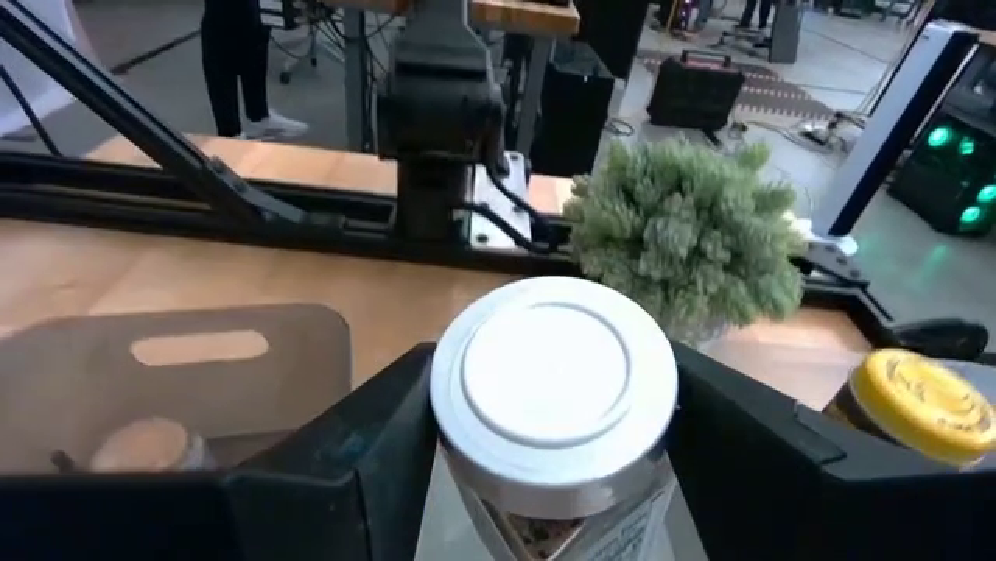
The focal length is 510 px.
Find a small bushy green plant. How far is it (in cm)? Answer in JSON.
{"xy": [683, 234], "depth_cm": 31.3}
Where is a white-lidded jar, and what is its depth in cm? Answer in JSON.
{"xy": [554, 371], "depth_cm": 8.9}
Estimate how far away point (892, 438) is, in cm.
20.1
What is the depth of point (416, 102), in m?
0.336
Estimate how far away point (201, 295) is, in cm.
36.4
